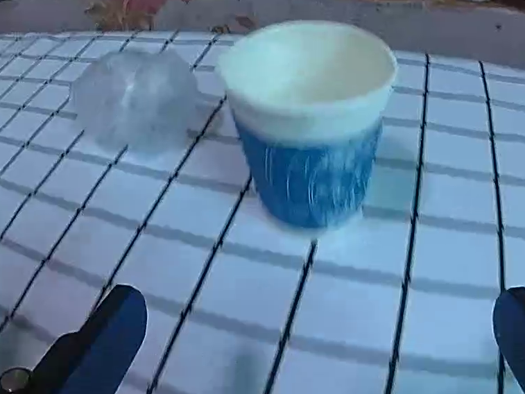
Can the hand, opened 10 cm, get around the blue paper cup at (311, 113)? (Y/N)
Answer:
Y
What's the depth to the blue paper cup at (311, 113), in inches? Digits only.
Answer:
5.6
